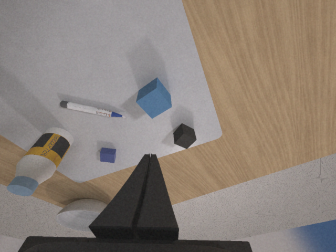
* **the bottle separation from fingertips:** 21.2 centimetres
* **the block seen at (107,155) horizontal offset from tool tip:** left by 11.0 centimetres
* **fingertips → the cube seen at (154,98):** 11.5 centimetres
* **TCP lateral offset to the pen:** left by 11.5 centimetres
